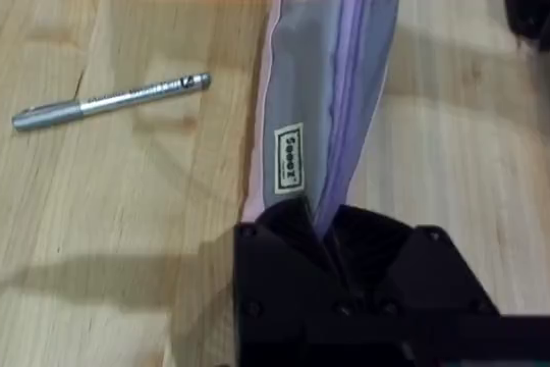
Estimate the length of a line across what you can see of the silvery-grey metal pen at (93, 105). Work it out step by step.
Actual span ≈ 14.2 cm
Edges: (12, 122), (210, 82)
Span in pixels = √((210 − 12)² + (122 − 82)²) = 202 px
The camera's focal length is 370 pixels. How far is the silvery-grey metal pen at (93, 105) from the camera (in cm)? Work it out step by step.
Depth = focal length × actual span ÷ span in pixels = 370 × 14.2 ÷ 202 = 26.0 cm
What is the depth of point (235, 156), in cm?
28.0
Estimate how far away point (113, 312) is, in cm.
23.4
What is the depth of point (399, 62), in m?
0.334
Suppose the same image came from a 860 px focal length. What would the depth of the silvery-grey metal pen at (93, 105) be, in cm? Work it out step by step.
Depth = focal length × actual span ÷ span in pixels = 860 × 14.2 ÷ 202 = 60.5 cm
